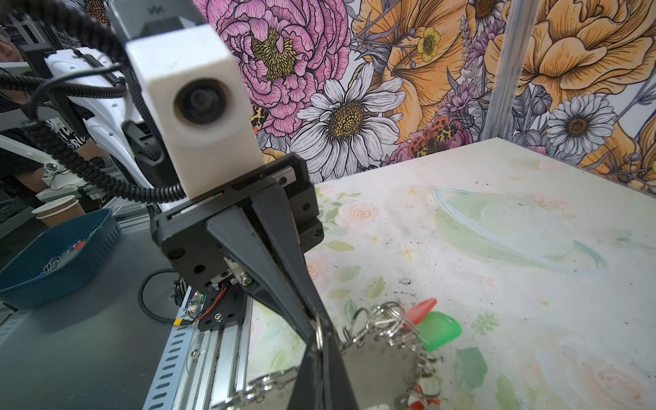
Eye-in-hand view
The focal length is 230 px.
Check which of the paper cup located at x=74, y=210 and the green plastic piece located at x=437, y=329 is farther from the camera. The paper cup.
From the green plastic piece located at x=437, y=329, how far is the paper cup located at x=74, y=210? Approx. 90.0 cm.
